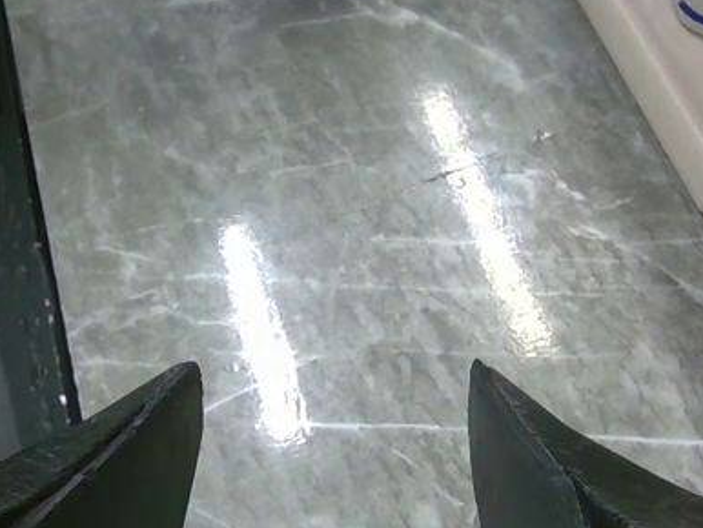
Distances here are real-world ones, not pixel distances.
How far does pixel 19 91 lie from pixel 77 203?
0.106m

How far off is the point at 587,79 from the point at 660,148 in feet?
0.194

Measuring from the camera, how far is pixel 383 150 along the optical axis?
1.417 feet

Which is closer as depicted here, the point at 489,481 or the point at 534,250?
the point at 489,481

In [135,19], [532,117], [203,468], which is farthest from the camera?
[135,19]

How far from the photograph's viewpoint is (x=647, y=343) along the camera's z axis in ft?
1.205

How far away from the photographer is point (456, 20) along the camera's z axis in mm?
450

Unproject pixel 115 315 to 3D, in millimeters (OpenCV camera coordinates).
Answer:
(-143, 32, 434)

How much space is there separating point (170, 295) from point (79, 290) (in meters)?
0.062

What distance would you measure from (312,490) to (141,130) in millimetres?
257

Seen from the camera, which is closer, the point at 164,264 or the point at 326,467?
the point at 326,467

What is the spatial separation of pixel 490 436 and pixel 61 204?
414mm

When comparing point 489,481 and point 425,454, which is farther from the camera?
point 425,454

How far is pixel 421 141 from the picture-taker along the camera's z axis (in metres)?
0.429

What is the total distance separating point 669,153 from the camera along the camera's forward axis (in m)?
0.389

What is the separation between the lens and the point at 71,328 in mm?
437

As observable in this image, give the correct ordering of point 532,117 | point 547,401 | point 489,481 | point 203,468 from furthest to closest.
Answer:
point 532,117 > point 203,468 > point 547,401 > point 489,481

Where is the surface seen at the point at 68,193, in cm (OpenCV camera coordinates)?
(-18.4, -4.5, 46.8)

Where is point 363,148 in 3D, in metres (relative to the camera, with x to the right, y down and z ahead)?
(0.007, -0.069, 0.435)

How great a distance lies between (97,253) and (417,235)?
0.201m

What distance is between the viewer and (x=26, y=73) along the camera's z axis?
508mm

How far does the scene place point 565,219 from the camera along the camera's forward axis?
15.59 inches

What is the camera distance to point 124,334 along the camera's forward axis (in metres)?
0.429
